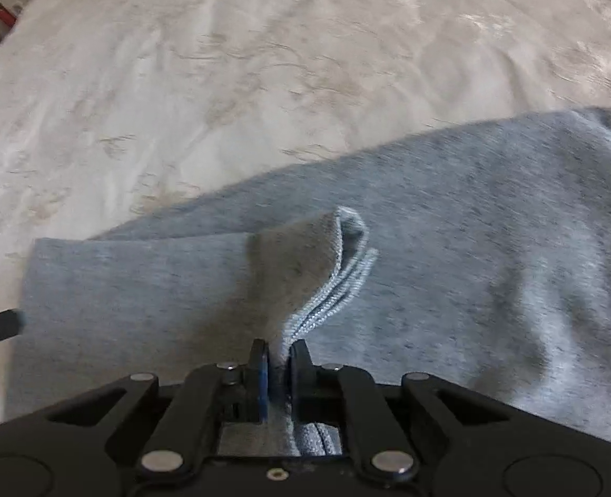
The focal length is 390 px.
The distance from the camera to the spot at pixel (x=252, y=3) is 351 mm.
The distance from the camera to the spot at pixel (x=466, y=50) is 235 mm.
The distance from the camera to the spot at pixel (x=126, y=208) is 294 mm.
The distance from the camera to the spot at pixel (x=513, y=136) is 199 mm.
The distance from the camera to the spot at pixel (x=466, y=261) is 178 mm.
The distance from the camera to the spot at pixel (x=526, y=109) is 202 mm.
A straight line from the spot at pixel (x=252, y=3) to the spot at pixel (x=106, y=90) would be 197 mm long.
